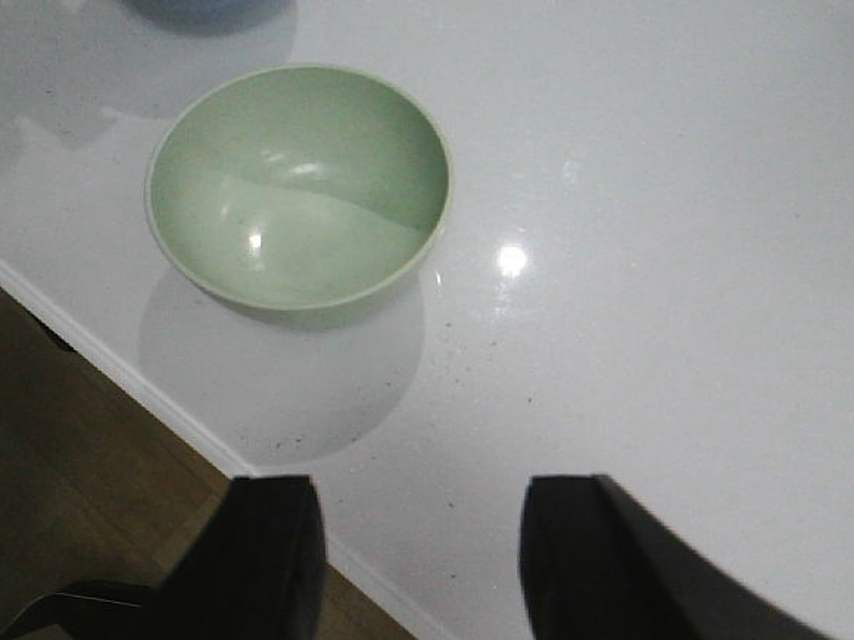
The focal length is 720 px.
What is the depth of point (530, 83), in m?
0.42
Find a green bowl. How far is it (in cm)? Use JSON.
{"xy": [299, 183], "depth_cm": 36.5}
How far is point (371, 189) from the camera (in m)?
0.36
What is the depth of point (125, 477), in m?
1.17
